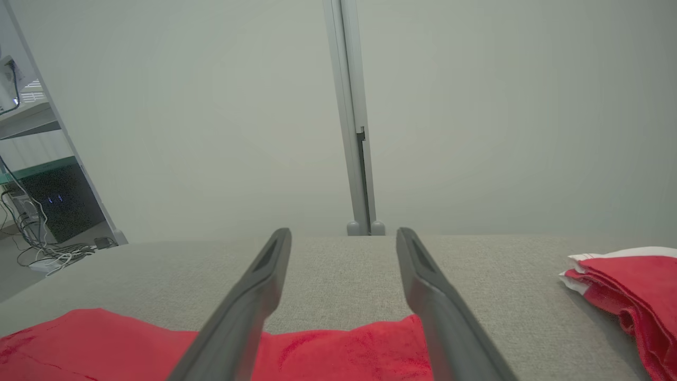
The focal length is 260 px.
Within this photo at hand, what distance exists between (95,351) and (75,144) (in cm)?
102.2

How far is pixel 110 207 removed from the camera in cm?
98.0

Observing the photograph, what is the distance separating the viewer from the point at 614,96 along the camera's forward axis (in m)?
0.493

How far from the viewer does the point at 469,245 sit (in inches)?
14.23

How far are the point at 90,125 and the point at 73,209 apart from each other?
1.147m

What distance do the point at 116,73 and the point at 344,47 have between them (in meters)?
0.683

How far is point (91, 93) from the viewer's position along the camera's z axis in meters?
0.791

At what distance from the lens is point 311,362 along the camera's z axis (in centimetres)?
18.6

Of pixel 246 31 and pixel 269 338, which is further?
pixel 246 31

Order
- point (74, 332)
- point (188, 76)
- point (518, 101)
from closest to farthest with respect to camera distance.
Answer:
point (74, 332) → point (518, 101) → point (188, 76)

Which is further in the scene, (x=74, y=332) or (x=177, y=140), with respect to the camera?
(x=177, y=140)

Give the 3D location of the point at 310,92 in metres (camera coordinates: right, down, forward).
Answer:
(-0.067, -0.294, 0.647)

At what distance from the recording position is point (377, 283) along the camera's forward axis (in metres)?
0.295

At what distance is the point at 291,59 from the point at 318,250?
49.2 cm

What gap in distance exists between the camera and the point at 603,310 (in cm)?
22.3

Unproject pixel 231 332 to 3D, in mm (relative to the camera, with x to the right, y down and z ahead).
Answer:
(-26, 30, 63)

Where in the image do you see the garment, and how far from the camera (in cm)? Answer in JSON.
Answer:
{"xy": [338, 348], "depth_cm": 18.6}

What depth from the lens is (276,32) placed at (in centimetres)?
60.7
